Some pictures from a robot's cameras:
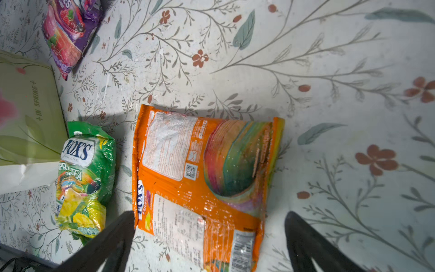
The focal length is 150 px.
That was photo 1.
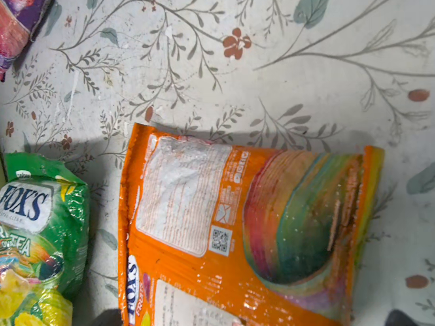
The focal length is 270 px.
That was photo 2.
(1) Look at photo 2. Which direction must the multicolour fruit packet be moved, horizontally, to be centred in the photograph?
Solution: Right.
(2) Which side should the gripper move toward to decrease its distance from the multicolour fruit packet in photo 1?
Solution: Left.
